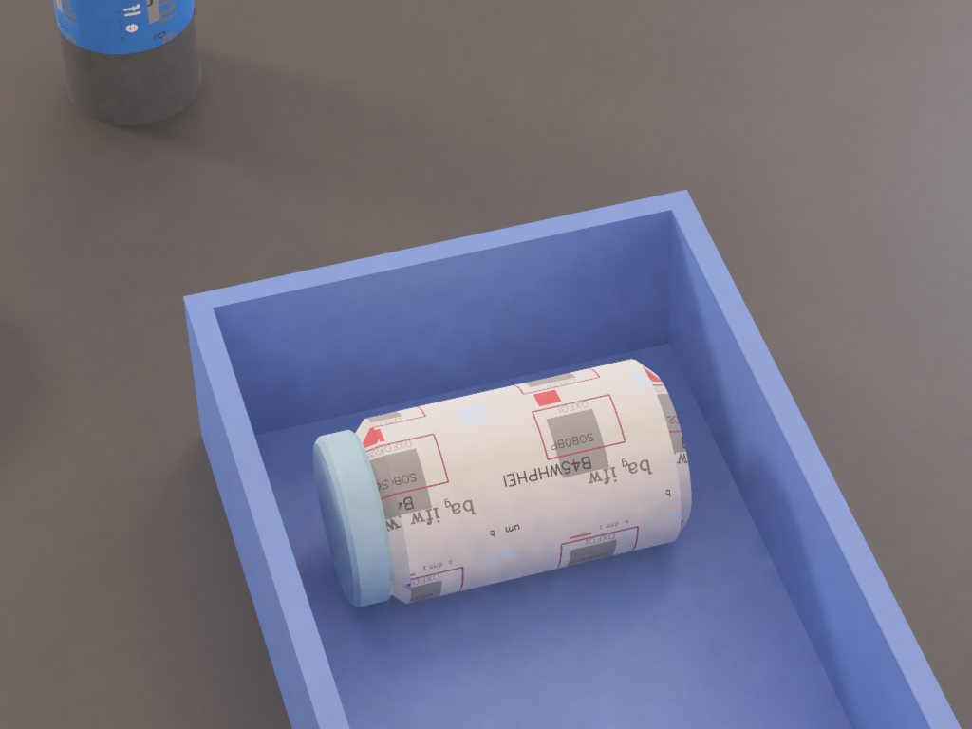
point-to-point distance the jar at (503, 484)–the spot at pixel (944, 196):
297 mm.
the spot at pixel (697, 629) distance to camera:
1120 mm.
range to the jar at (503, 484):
1092 mm.
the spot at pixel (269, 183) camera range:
1309 mm.
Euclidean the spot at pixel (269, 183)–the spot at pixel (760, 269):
215 mm.
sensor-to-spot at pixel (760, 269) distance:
1262 mm.
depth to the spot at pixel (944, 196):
1291 mm.
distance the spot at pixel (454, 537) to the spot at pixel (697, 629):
100 mm.
